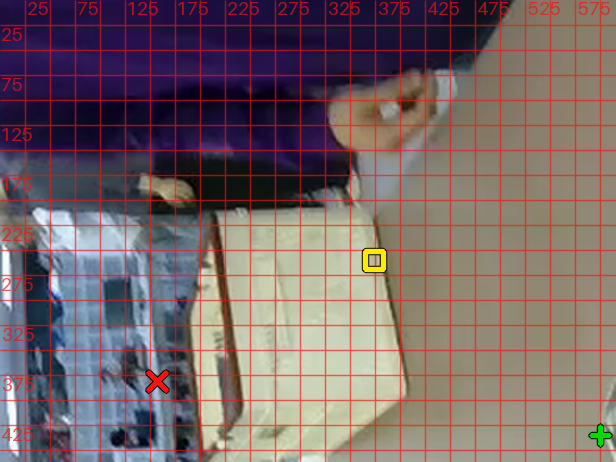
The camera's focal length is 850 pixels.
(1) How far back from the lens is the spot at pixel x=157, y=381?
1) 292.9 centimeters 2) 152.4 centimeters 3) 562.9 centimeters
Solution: 3)
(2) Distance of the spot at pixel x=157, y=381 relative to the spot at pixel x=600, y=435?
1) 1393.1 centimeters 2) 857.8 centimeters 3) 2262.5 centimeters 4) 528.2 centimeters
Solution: 4)
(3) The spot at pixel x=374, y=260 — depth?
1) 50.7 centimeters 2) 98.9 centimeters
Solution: 2)
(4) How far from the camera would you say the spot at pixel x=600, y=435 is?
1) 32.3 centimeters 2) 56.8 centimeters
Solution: 2)
